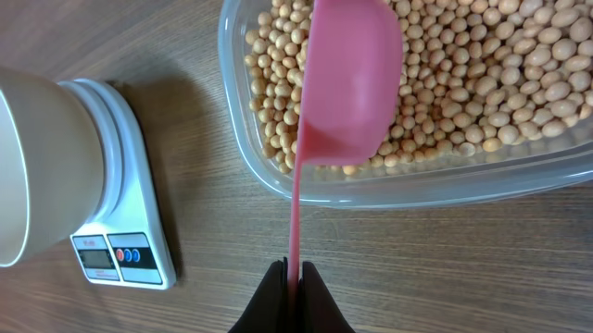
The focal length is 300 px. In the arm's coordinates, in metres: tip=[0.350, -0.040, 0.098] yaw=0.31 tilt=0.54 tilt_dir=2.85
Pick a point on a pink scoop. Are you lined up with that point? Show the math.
Pink scoop: at (353, 69)
Going straight down, the gripper lands at: (371, 200)
Gap right in the image ≈ 0.010 m (measured parallel to the ground, though from here the point appears left of the landing spot)
Gap up in the image ≈ 0.067 m
Image right, in the arm's axes = (cos(yaw), sin(yaw)) = (cos(0.31), sin(0.31)) = (0.952, 0.305)
Image up, in the arm's axes = (-sin(yaw), cos(yaw)) = (-0.305, 0.952)
Move = gap right × image right + gap up × image up = 0.010 × (0.952, 0.305) + 0.067 × (-0.305, 0.952) = (-0.011, 0.067) m
New position = tip + move = (0.350, -0.040) + (-0.011, 0.067) = (0.339, 0.027) m
Distance to move = √((-0.011)² + 0.067²) = 0.068 m
Lined up (within 0.02 m)? 0.068 ≥ 0.02, so no
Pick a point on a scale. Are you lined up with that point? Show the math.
Scale: at (118, 240)
Going straight down, the gripper lands at: (371, 200)
Gap right in the image ≈ -0.250 m
Gap up in the image ≈ -0.069 m
Image right, in the arm's axes = (cos(yaw), sin(yaw)) = (cos(0.31), sin(0.31)) = (0.952, 0.305)
Image up, in the arm's axes = (-sin(yaw), cos(yaw)) = (-0.305, 0.952)
Move = gap right × image right + gap up × image up = -0.250 × (0.952, 0.305) + (-0.069) × (-0.305, 0.952) = (-0.217, -0.142) m
New position = tip + move = (0.350, -0.040) + (-0.217, -0.142) = (0.133, -0.182) m
Distance to move = √((-0.217)² + (-0.142)²) = 0.259 m
Lined up (within 0.02 m)? 0.259 ≥ 0.02, so no
